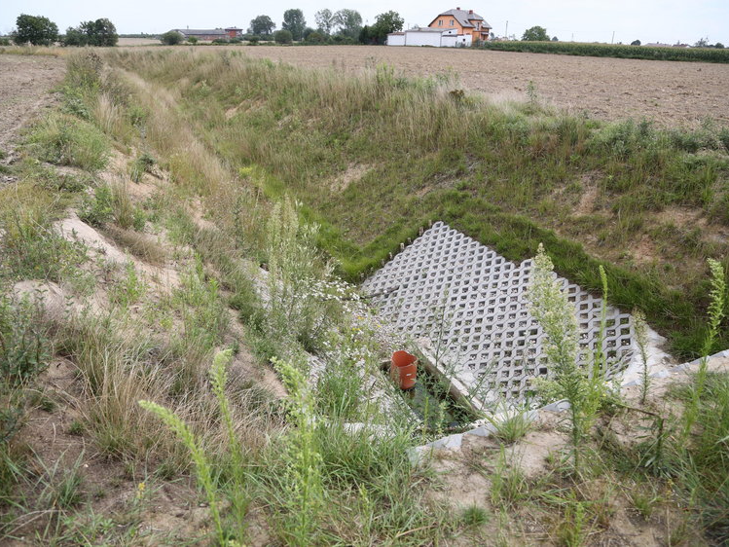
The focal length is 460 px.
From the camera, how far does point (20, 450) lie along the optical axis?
8.04ft

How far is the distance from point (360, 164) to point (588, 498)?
10.3m

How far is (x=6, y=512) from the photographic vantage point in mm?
2188

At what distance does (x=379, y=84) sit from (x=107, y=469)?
1332cm

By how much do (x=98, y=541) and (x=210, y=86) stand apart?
76.3 ft

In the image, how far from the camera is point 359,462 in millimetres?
2800

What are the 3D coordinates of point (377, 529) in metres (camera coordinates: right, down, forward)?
(0.06, 1.35, 2.41)

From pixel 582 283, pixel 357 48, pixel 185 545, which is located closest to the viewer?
pixel 185 545

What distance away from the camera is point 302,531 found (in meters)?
1.92

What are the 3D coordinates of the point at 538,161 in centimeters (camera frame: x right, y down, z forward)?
(343, -222, 918)

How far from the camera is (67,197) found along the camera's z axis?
626 cm

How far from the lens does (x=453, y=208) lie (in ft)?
29.8

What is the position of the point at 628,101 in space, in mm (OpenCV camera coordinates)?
(8395, -5480, 14912)

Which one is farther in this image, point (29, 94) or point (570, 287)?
point (29, 94)

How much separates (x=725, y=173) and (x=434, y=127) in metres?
5.90

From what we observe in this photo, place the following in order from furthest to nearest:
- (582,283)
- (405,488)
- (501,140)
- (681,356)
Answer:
(501,140) → (582,283) → (681,356) → (405,488)

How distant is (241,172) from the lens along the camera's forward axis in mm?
12240

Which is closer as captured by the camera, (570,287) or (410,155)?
(570,287)

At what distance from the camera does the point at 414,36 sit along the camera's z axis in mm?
67800

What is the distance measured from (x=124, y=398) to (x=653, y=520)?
3.18 meters

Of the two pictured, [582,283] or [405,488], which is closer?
[405,488]

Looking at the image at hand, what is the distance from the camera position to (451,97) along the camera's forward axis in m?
11.6

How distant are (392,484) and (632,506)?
1.33 meters
